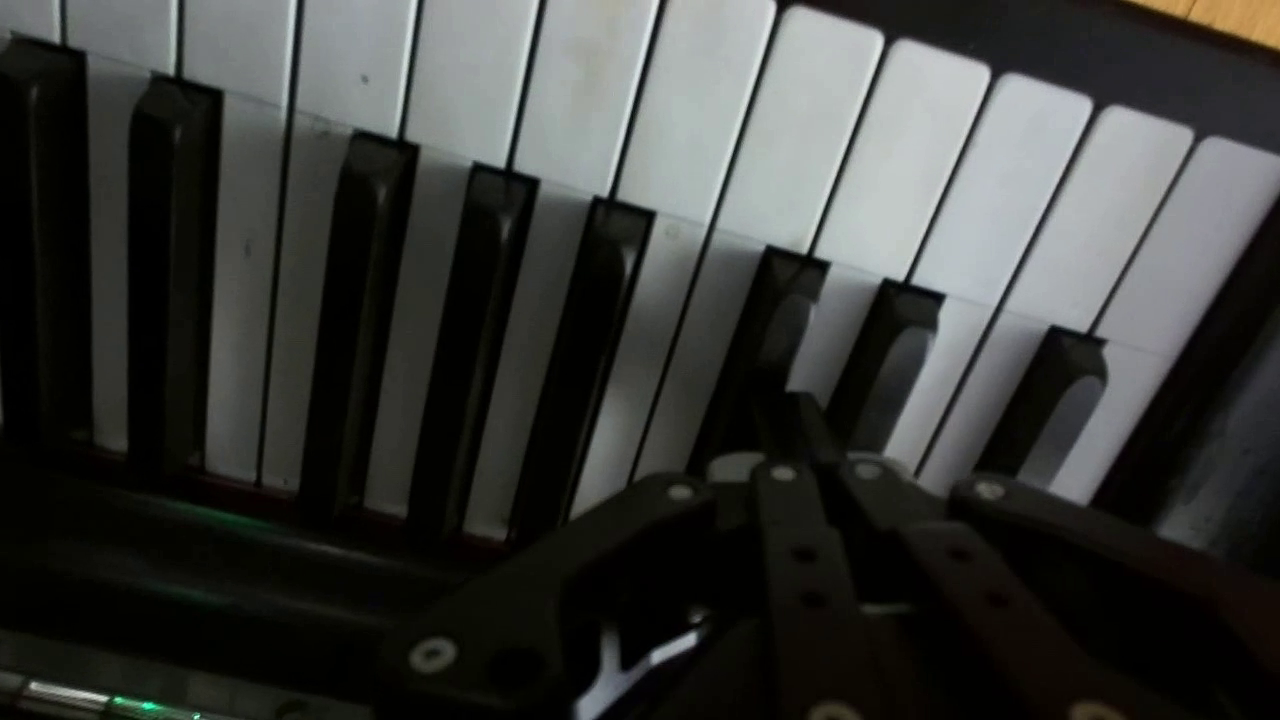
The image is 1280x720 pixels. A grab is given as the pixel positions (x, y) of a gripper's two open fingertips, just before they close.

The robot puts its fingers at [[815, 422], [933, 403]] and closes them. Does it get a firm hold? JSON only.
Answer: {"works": true}

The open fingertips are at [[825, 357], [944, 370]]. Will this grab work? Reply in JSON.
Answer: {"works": true}

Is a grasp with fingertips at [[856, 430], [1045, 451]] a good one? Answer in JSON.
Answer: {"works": false, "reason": "blocked"}

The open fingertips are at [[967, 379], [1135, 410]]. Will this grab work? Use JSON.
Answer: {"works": true}

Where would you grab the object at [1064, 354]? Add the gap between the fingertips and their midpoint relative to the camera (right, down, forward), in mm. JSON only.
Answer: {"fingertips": [[981, 382], [1113, 419]], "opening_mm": 35, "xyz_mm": [99, 9, 180]}

